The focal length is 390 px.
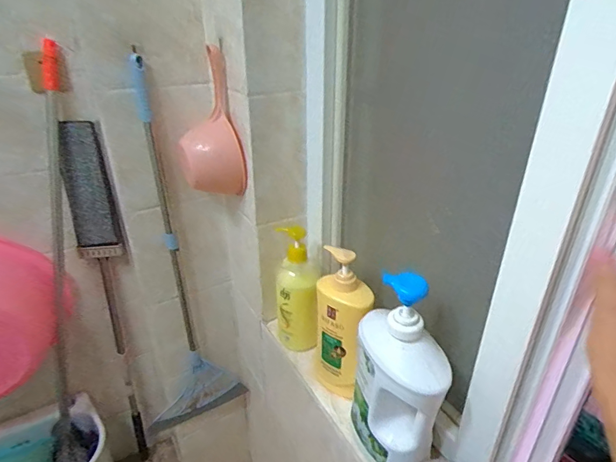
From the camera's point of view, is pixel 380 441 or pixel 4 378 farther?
pixel 4 378

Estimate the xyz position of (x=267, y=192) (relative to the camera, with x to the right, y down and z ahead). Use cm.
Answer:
(-7.5, -7.1, 73.3)

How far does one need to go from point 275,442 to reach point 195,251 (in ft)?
2.33

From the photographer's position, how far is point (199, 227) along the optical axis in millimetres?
954

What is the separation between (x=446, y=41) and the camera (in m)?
0.60

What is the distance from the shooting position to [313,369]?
69.7 centimetres

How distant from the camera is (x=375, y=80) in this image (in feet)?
1.97

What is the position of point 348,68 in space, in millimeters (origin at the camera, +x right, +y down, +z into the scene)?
(60, -243, 585)

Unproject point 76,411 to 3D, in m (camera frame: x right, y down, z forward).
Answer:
(-0.788, 0.615, 1.338)

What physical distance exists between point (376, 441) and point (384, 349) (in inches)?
5.71

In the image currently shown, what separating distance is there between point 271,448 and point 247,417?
0.13 metres

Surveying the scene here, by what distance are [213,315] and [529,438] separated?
812 mm

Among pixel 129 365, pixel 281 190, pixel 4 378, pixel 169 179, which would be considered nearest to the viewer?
pixel 281 190

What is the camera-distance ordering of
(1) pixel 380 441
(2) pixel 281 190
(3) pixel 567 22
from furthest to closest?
(2) pixel 281 190 > (1) pixel 380 441 > (3) pixel 567 22

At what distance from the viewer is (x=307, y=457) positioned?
4.128 ft

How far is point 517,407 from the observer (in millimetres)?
433

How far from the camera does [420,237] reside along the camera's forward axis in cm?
71.0

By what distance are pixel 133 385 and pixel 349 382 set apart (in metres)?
1.16

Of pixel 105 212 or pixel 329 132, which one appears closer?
pixel 329 132

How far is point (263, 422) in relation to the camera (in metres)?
1.26

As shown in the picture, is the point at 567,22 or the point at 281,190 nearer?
the point at 567,22

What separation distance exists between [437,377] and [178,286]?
716 mm

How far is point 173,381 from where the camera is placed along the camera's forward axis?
3.516 ft
